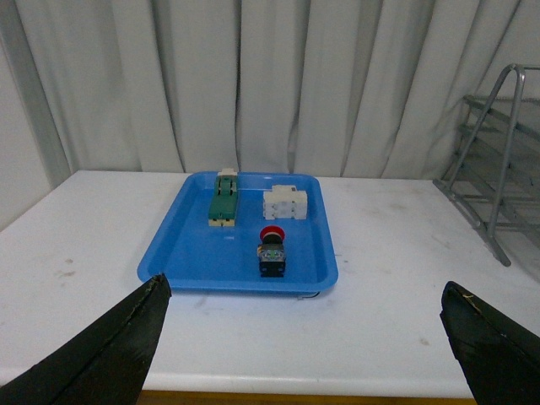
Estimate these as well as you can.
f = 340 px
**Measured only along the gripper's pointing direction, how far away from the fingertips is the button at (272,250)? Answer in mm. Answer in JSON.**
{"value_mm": 301}

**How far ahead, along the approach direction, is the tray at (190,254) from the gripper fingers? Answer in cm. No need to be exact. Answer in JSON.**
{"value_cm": 33}

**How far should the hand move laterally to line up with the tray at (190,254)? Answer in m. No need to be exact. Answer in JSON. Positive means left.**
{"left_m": 0.13}

